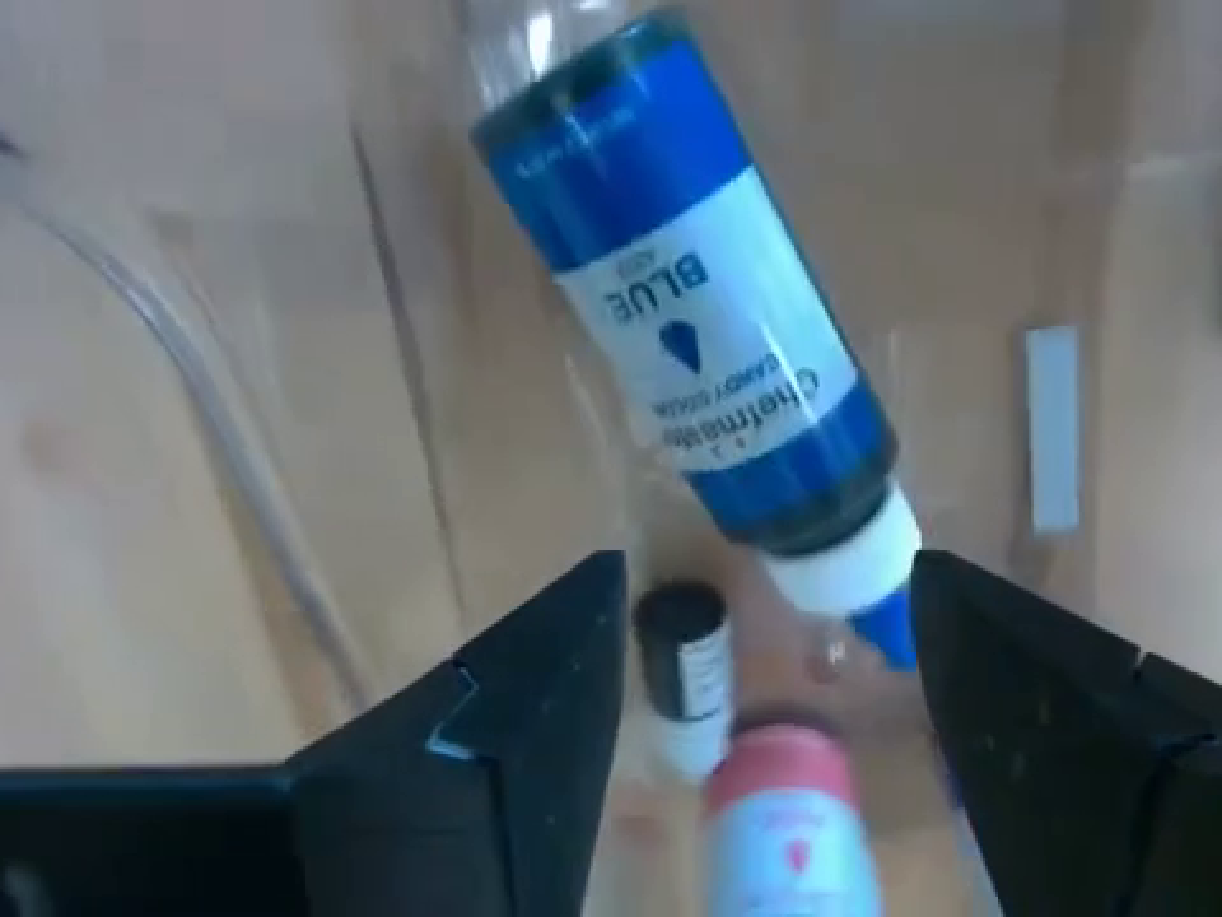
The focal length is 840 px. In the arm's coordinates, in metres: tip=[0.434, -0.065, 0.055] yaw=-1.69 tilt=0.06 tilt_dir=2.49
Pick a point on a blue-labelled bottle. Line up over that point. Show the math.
Blue-labelled bottle: pixel (691, 304)
Going straight down, the gripper lands at: (780, 495)
Error right in the picture ≈ -0.014 m
Error up in the picture ≈ 0.032 m
Picture right, in the arm's axes = (cos(yaw), sin(yaw)) = (cos(-1.69), sin(-1.69)) = (-0.119, -0.993)
Picture up, in the arm's axes = (-sin(yaw), cos(yaw)) = (0.993, -0.119)
Move = error right × picture right + error up × picture up = -0.014 × (-0.119, -0.993) + 0.032 × (0.993, -0.119) = (0.033, 0.010) m
New position = tip + move = (0.434, -0.065) + (0.033, 0.010) = (0.467, -0.055) m
Length of the move = √(0.033² + 0.010²) = 0.034 m
Lined up before moving (within 0.02 m)? 0.034 ≥ 0.02, so no
